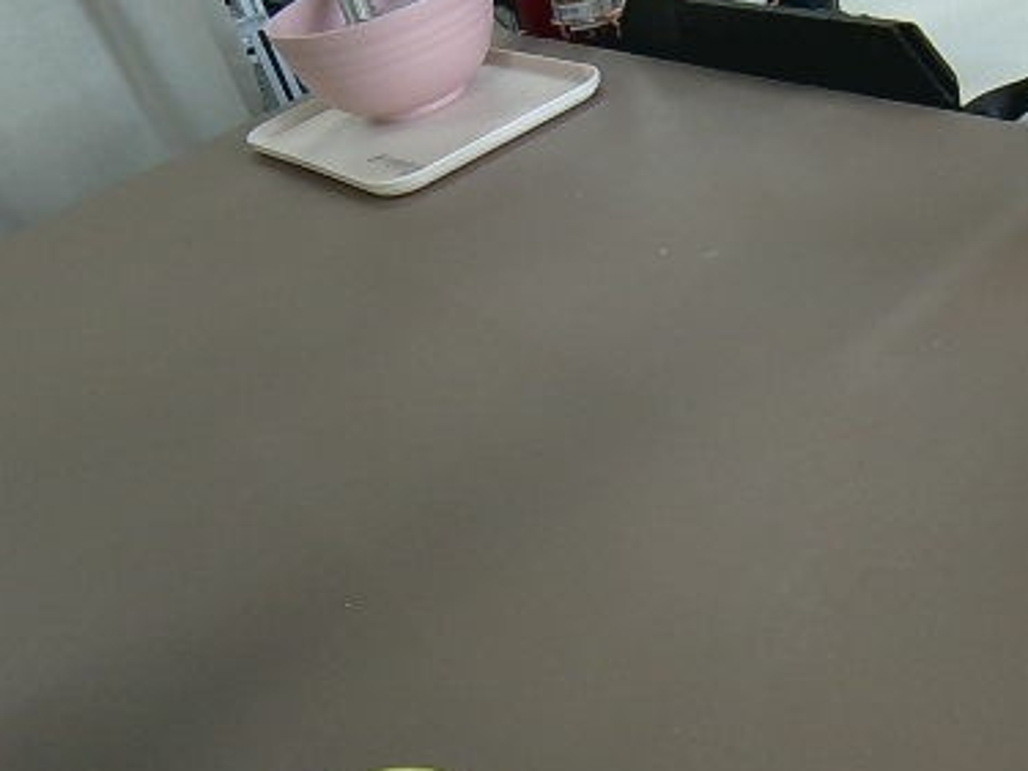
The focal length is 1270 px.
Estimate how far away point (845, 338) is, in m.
0.636
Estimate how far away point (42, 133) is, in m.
1.640
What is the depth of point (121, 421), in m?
0.779
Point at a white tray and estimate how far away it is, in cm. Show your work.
Pixel: (522, 89)
Endpoints: (293, 163), (595, 83)
Span in pixels = sqrt((595 - 293)^2 + (163 - 83)^2) = 312 px
True span: about 26.3 cm
Depth = focal length * true span / span in pixels = 1270 * 26.3 / 312 = 107.1 cm
